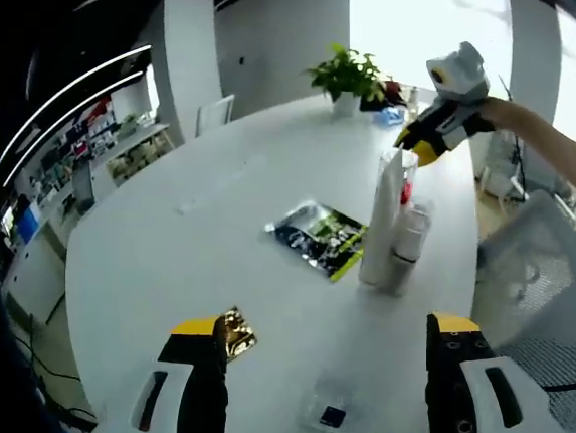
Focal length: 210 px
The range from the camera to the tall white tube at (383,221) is 16.2 centimeters.
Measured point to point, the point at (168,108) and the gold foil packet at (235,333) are 275.4 centimeters apart.
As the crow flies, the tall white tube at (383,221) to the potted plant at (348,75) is 91.4 centimeters.
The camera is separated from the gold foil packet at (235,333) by 23.5 centimeters.
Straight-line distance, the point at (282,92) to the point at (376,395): 285.1 centimeters.
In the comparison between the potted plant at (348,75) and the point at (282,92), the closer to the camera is the potted plant at (348,75).
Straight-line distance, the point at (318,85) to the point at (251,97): 214.1 centimeters.
